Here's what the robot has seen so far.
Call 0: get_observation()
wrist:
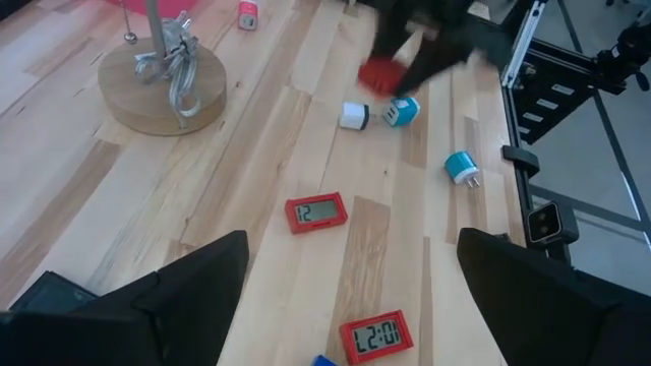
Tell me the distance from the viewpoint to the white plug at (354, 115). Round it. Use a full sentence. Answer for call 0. Along the camera's viewing axis, the white plug at (354, 115) is 44 cm out.
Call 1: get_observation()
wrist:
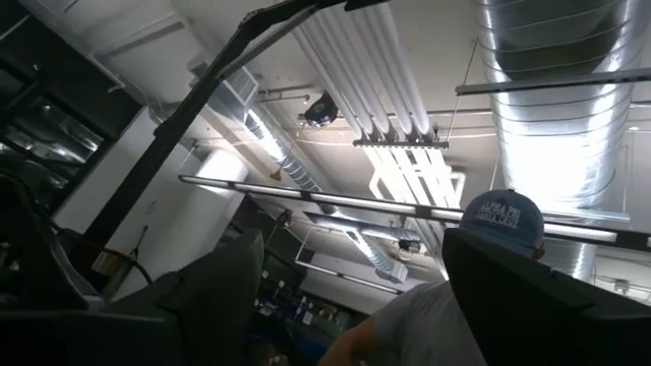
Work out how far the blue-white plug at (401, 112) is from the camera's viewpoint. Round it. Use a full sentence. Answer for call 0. The image puts the blue-white plug at (401, 112) at a depth of 46 cm.
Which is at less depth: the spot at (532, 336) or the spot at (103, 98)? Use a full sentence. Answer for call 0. Of the spot at (532, 336) and the spot at (103, 98), the camera is closer to the spot at (532, 336).
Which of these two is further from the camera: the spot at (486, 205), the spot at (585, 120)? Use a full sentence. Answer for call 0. Of the spot at (486, 205) and the spot at (585, 120), the camera is farther from the spot at (585, 120).
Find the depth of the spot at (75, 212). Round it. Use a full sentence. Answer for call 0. From where the picture was taken, the spot at (75, 212) is about 32 cm away.
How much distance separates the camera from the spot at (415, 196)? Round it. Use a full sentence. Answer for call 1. Along the camera's viewing axis, the spot at (415, 196) is 373 cm out.
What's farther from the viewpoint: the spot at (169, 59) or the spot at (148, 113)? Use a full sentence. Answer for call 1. Looking at the spot at (169, 59) and the spot at (148, 113), the one further back is the spot at (148, 113).
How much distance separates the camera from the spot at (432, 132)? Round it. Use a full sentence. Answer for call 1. Relative to the camera, the spot at (432, 132) sits at a depth of 271 cm.
